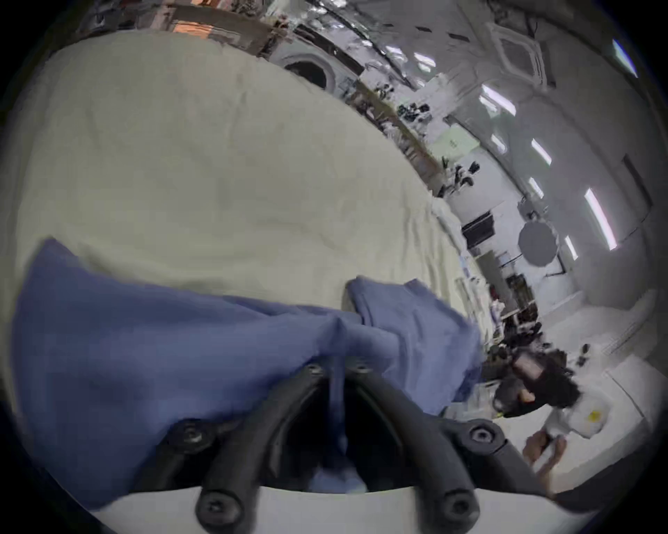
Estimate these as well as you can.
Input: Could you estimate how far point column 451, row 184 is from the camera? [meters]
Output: 3.343 m.
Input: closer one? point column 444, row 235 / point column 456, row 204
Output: Point column 444, row 235.
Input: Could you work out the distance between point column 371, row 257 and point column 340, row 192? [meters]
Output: 0.096 m.
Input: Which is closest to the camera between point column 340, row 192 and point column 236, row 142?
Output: Point column 236, row 142.
